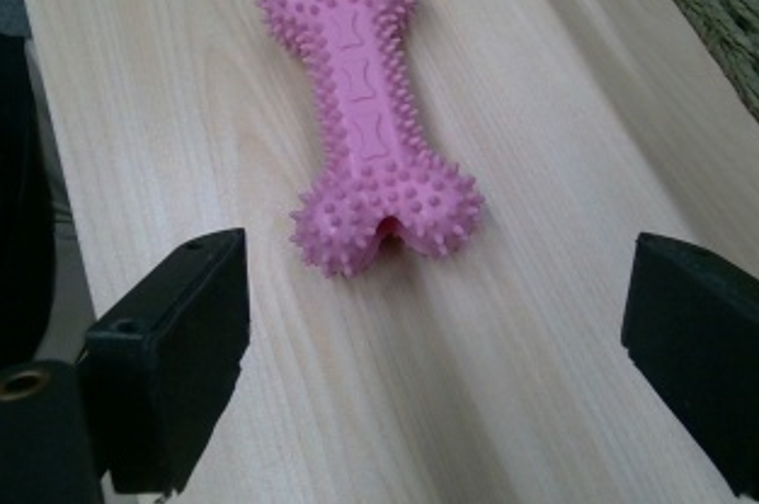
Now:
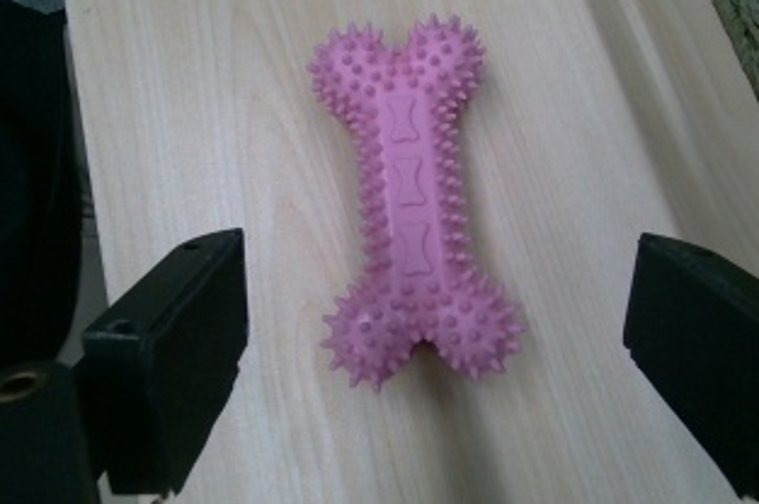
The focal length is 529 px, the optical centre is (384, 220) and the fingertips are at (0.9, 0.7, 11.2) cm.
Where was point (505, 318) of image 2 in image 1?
[462, 185]
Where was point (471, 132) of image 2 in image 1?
[415, 52]
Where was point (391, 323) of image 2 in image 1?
[354, 202]
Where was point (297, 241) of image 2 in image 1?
[261, 168]
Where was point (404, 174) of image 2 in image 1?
[353, 74]
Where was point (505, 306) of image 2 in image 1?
[461, 177]
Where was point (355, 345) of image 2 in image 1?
[321, 227]
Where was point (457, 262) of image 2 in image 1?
[411, 145]
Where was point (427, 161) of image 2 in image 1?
[373, 61]
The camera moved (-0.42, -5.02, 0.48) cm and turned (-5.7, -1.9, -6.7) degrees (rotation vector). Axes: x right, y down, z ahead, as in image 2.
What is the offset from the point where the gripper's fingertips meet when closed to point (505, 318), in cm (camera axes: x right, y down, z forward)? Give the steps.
Match in image 1: (462, 185)
Lens distortion: small
With the camera's turn undone = (462, 185) rotated by (5.7, 1.9, 6.7) degrees = (488, 142)
Shift in y = 142 - 318 = -176 px
Pixels from centre = 142 - 220 = -78 px
Depth = (focal length * move down - pixels from centre * move ahead) / shift = (529 * (-5.02) - (-78) * 0.48) / (-176) = (-2655.58 - (-37.44)) / (-176) = -2618.14 / (-176) = 14.9 cm
Right of the camera = (x - centre x) * depth / focal length = (505 - 384) * 14.9 / 529 = 3.4 cm
Down from the camera = (y - centre y) * depth / focal length = (318 - 220) * 14.9 / 529 = 2.8 cm
Offset = (right, down, depth) - fingertips = (3.4, 2.8, 14.9) - (0.9, 0.7, 11.2) = (2.5, 2.1, 3.7) cm
Between the fingers? no
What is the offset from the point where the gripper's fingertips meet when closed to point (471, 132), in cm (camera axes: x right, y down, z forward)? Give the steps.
Match in image 1: (415, 52)
Lens distortion: small
With the camera's turn undone = (415, 52) rotated by (5.7, 1.9, 6.7) degrees = (457, -2)
Shift in y = -2 - 132 = -134 px
Pixels from centre = -2 - 220 = -222 px
Depth = (focal length * move down - pixels from centre * move ahead) / shift = (529 * (-5.02) - (-222) * 0.48) / (-134) = (-2655.58 - (-106.56)) / (-134) = -2549.02 / (-134) = 19.0 cm
Right of the camera = (x - centre x) * depth / focal length = (471 - 384) * 19.0 / 529 = 3.1 cm
Down from the camera = (y - centre y) * depth / focal length = (132 - 220) * 19.0 / 529 = -3.2 cm
Offset = (right, down, depth) - fingertips = (3.1, -3.2, 19.0) - (0.9, 0.7, 11.2) = (2.2, -3.9, 7.8) cm
Between the fingers? no
